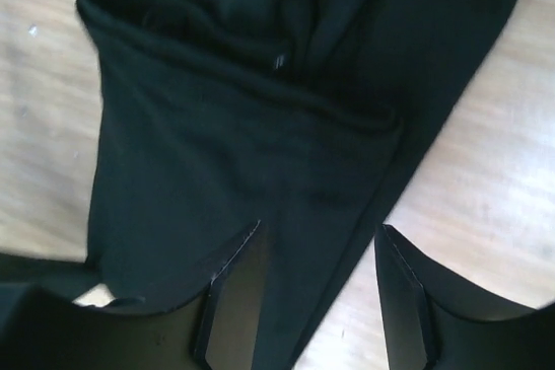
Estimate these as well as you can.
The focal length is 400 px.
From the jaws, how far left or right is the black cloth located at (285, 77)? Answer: 0.018 metres to the left
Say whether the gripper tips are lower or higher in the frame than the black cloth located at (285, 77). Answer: lower
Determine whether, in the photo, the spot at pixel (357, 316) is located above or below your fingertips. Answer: below
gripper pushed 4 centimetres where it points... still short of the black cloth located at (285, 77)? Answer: yes
